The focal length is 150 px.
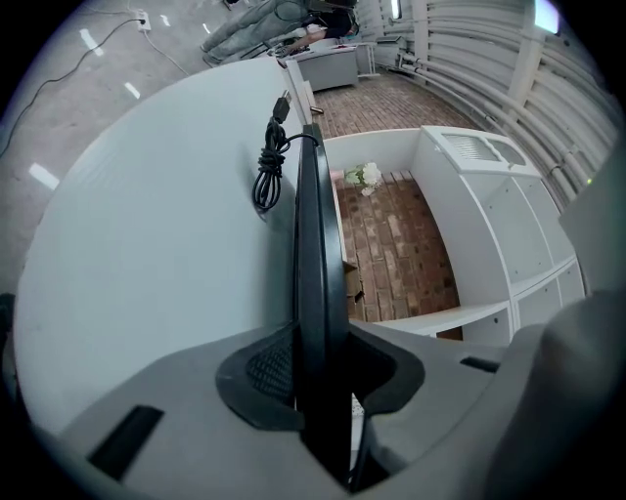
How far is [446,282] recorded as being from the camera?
506 millimetres

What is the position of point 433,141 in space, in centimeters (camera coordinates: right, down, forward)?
(47.2, -42.6, 41.1)

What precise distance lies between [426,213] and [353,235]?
40.8 cm

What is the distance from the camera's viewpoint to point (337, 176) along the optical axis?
2.168 ft

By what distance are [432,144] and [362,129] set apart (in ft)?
2.777

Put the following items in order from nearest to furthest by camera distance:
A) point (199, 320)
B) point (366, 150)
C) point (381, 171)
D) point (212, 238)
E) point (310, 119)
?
point (199, 320), point (212, 238), point (366, 150), point (381, 171), point (310, 119)

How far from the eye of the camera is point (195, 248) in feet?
0.265

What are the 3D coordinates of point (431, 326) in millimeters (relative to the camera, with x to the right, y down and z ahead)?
(252, 168, 246)

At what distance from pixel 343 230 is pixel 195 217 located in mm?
681

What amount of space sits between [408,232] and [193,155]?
30.29 inches

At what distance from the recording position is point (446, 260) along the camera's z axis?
53.7 centimetres

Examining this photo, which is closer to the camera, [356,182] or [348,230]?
[356,182]

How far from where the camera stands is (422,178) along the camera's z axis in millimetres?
587

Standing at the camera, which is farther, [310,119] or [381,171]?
[310,119]

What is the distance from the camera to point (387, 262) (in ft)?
2.008

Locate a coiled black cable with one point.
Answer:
[268, 176]

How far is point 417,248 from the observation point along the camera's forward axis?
59.6cm

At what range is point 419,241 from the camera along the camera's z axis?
0.604m
